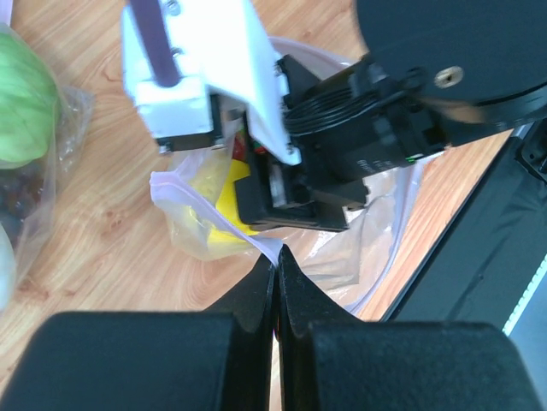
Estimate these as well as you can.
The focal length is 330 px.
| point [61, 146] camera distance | 294 mm. |
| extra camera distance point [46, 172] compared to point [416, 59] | 167 mm. |
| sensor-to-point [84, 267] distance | 301 mm. |
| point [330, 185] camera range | 169 mm. |
